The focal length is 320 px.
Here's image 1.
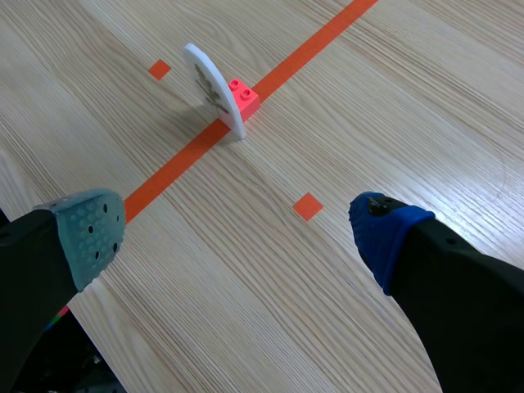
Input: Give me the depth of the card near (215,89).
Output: 25.3 centimetres
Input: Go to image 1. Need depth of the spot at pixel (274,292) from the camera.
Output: 26.6 centimetres
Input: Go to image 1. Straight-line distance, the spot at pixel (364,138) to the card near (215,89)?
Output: 14.4 centimetres
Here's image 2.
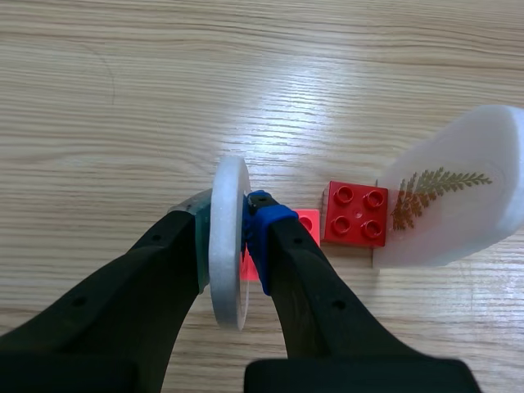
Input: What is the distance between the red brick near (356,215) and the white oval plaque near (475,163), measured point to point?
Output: 7.3 centimetres
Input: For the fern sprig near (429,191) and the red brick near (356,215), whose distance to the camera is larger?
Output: The red brick
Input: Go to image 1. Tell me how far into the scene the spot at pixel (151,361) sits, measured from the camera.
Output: 25.7 centimetres
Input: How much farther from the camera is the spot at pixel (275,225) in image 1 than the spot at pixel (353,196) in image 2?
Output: 11.0 centimetres
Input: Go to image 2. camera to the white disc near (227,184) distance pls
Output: 10.0 centimetres
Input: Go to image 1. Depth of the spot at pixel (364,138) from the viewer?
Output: 30.0 centimetres
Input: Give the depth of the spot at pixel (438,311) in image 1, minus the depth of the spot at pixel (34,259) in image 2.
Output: -9.5 centimetres
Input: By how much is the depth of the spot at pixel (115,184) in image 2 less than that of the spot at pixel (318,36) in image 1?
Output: 15.0 centimetres
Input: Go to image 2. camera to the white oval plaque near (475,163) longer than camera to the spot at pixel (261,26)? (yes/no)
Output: No
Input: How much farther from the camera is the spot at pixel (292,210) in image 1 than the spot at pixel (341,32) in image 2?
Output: 5.6 centimetres
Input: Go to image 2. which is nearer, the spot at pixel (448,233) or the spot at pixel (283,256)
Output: The spot at pixel (283,256)
